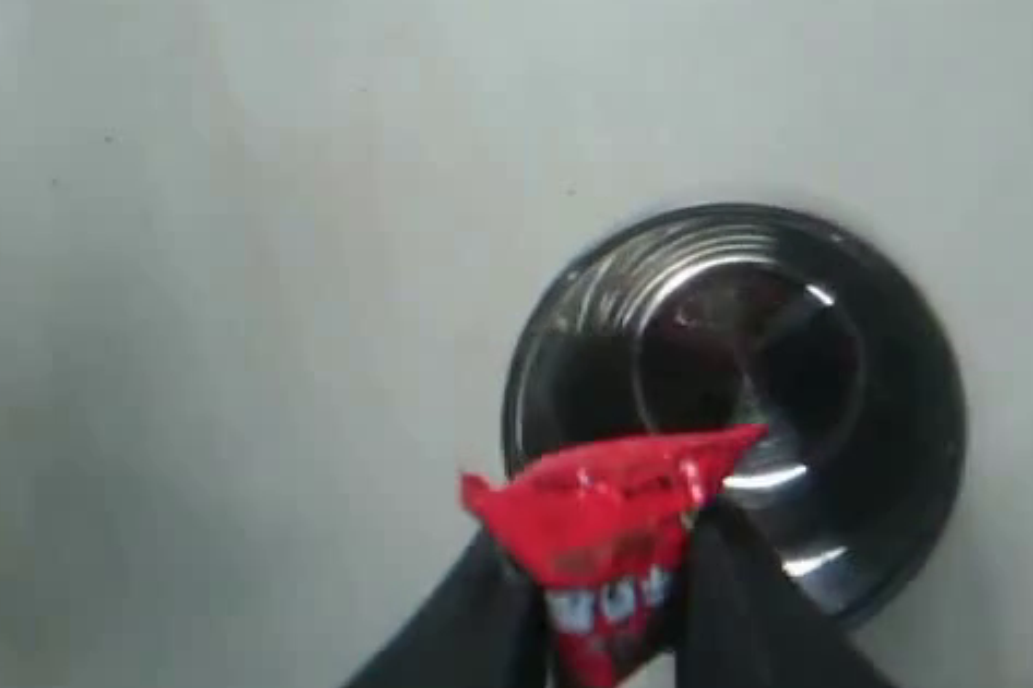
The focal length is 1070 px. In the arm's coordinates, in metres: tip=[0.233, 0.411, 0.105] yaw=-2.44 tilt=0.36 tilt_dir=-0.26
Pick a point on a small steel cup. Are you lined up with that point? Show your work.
Small steel cup: at (804, 361)
Going straight down, the gripper lands at: (622, 577)
Error right in the picture ≈ 0.017 m
Error up in the picture ≈ 0.012 m
Picture right, in the arm's axes = (cos(yaw), sin(yaw)) = (cos(-2.44), sin(-2.44)) = (-0.764, -0.645)
Picture up, in the arm's axes = (-sin(yaw), cos(yaw)) = (0.645, -0.764)
Move = error right * picture right + error up * picture up = 0.017 * (-0.764, -0.645) + 0.012 * (0.645, -0.764) = (-0.005, -0.020) m
Target = tip + move = (0.233, 0.411) + (-0.005, -0.020) = (0.228, 0.391) m
Length of the move = sqrt((-0.005)^2 + (-0.020)^2) = 0.021 m
Lined up (within 0.02 m)? 0.021 >= 0.02, so no
